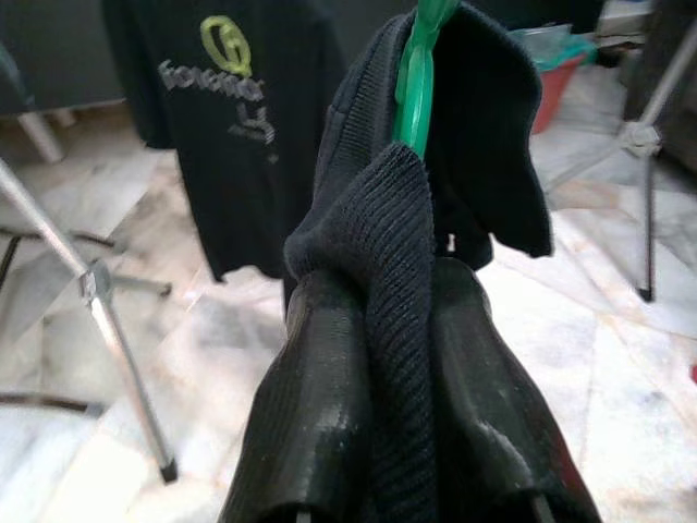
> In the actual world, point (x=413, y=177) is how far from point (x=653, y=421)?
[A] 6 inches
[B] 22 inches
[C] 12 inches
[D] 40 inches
D
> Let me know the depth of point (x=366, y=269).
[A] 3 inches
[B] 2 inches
A
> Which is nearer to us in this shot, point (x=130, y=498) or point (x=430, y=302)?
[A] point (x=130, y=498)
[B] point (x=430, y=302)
B
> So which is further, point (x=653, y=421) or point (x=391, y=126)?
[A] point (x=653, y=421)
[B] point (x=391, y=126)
A
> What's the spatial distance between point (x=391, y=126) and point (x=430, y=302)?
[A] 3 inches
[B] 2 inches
B
